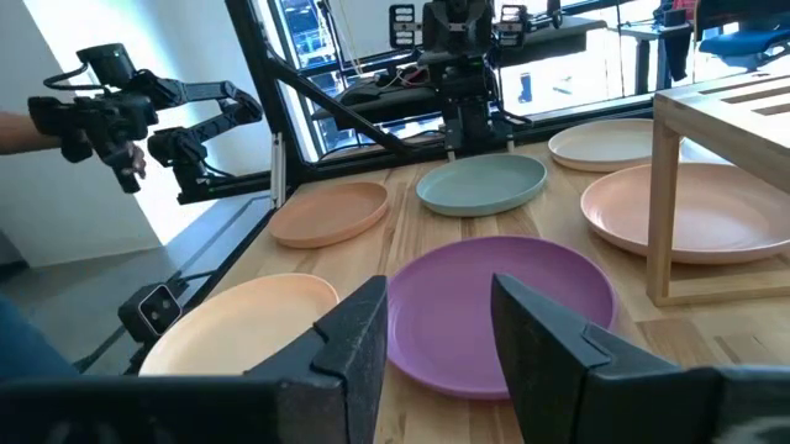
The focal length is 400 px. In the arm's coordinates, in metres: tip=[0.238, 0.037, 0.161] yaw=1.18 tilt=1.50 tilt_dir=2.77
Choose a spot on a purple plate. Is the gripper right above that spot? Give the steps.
Purple plate: pixel (451, 308)
Where the gripper would land: below the image
Offset right in the image ≈ 0.000 m
Offset up in the image ≈ 0.216 m
Image right, in the arm's axes = (cos(yaw), sin(yaw)) = (cos(1.18), sin(1.18)) = (0.381, 0.925)
Image up, in the arm's axes = (-sin(yaw), cos(yaw)) = (-0.925, 0.381)
Move = offset right * image right + offset up * image up = 0.000 * (0.381, 0.925) + 0.216 * (-0.925, 0.381) = (-0.200, 0.082) m
Goal = tip + move = (0.238, 0.037) + (-0.200, 0.082) = (0.038, 0.119) m
Distance to move = sqrt((-0.200)^2 + 0.082^2) = 0.216 m
Lined up (within 0.02 m)? 0.216 >= 0.02, so no
